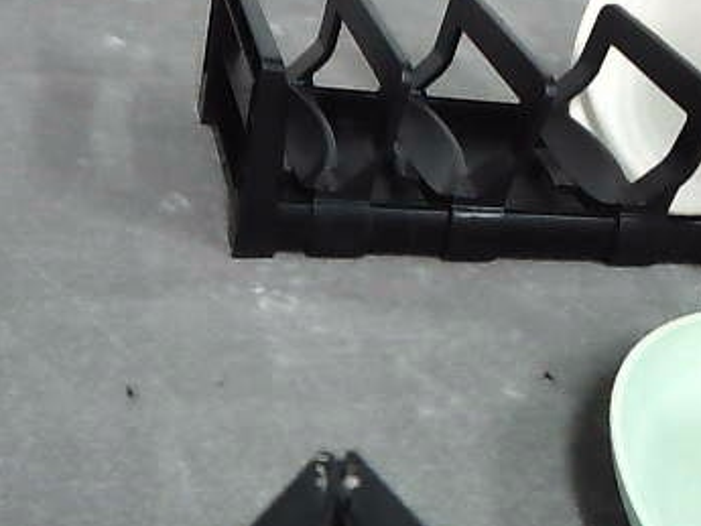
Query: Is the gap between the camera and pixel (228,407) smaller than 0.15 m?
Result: No
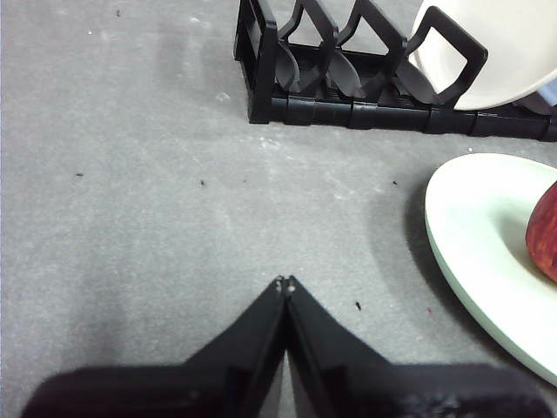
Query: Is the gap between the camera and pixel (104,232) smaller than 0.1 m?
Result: No
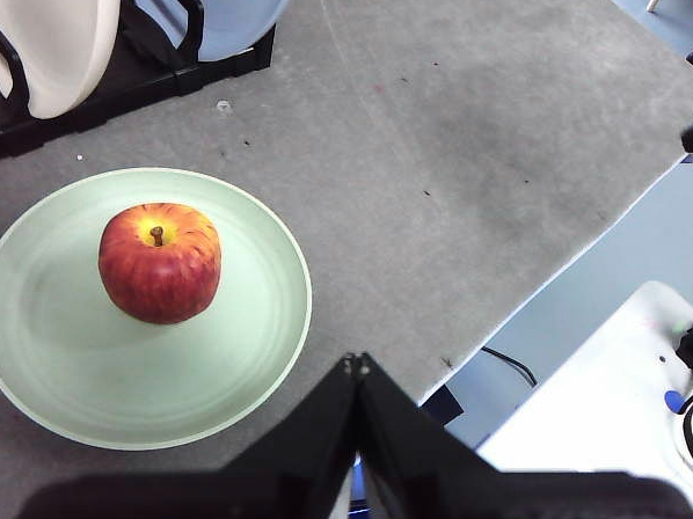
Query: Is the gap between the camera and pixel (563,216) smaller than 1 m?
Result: Yes
